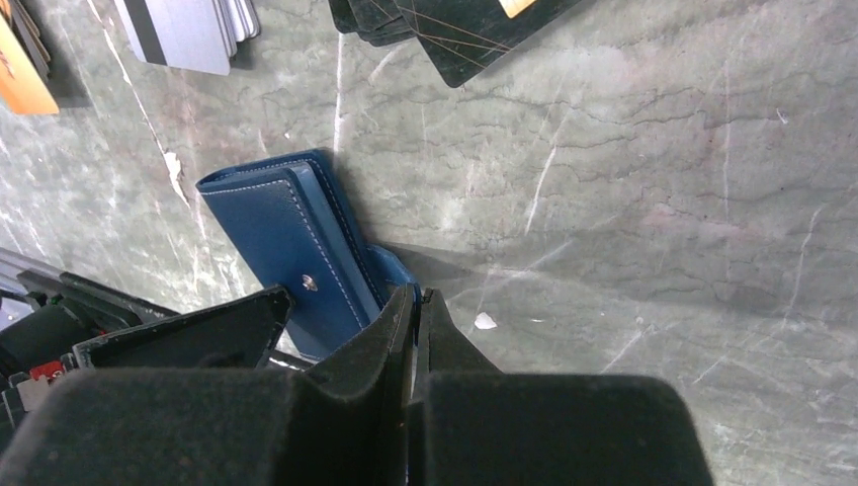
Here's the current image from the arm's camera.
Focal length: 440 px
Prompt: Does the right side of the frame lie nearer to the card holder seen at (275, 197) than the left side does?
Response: no

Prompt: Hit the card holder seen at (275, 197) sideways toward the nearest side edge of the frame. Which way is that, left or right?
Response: left

